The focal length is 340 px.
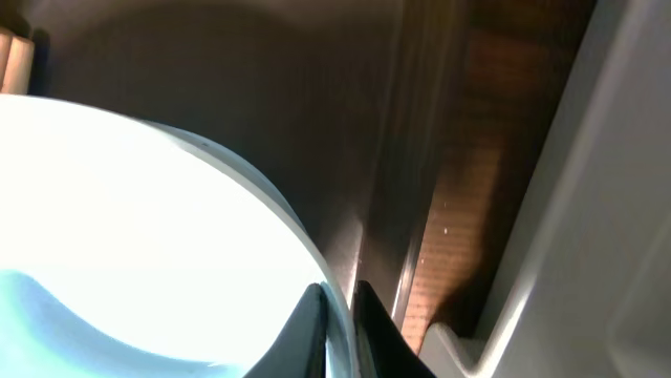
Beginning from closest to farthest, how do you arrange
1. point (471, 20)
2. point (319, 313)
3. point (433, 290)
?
1. point (319, 313)
2. point (471, 20)
3. point (433, 290)

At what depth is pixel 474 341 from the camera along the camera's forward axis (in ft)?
0.442

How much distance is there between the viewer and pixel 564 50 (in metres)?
0.102

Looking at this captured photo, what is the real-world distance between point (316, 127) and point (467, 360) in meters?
0.103

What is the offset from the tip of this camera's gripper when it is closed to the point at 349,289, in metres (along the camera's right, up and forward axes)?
(0.006, -0.002, 0.029)

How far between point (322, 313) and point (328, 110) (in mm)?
57

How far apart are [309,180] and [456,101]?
5.2cm

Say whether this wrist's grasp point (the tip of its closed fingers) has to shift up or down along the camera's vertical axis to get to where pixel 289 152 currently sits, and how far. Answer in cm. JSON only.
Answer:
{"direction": "up", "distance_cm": 4.6}

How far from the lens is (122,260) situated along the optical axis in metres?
0.101

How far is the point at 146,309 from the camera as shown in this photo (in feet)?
0.352

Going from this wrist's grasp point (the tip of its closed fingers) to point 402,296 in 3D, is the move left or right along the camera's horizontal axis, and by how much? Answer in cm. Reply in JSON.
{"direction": "right", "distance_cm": 2.6}

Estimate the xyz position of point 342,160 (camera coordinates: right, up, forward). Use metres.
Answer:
(0.003, 0.009, 0.108)

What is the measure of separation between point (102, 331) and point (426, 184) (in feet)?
0.384

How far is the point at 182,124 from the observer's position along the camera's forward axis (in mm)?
101

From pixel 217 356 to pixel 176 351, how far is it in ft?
0.045

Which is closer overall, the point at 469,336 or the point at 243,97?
the point at 243,97

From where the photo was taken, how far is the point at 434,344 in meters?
0.132

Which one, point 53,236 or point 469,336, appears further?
point 469,336

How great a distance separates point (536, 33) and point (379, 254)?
8.5cm

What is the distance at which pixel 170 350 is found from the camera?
0.113 meters

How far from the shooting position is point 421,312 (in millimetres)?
131

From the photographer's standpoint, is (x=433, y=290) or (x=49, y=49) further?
(x=433, y=290)

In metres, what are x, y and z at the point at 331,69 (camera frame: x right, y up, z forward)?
(0.000, 0.034, 0.099)

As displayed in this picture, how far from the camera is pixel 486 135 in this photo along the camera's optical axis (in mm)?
109

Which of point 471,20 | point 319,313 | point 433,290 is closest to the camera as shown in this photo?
point 319,313

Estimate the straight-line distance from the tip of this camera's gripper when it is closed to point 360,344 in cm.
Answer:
2.2

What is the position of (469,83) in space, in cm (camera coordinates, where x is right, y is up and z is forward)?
(4.2, 3.2, 10.4)
